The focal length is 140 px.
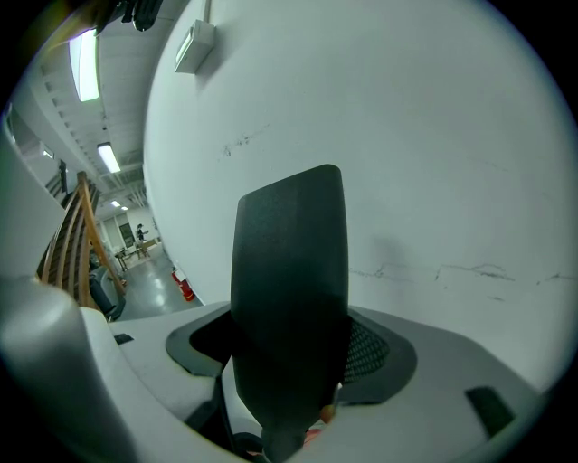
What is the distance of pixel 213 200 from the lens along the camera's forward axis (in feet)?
0.775

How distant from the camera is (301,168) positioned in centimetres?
11.9

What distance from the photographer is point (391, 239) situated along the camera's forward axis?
0.308 feet

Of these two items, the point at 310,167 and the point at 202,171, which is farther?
the point at 202,171

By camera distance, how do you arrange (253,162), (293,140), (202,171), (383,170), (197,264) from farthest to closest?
(197,264)
(202,171)
(253,162)
(293,140)
(383,170)

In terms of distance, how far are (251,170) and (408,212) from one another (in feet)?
0.539

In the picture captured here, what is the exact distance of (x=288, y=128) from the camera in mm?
111

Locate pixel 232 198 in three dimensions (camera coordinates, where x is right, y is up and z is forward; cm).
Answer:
(-8.7, 5.0, 19.7)

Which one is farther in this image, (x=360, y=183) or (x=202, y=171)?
(x=202, y=171)

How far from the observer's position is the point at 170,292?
1312 millimetres

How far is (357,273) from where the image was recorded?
121mm

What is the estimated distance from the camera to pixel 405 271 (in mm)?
93

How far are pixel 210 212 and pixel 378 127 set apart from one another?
296 millimetres

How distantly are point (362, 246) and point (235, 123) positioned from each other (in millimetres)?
205

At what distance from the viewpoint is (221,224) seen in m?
0.248

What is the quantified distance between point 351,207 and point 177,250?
107.1cm

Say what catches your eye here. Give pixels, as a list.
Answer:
- flat black nozzle (291, 307)

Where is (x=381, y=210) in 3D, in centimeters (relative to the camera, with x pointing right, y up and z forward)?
(7.0, 1.6, 9.2)
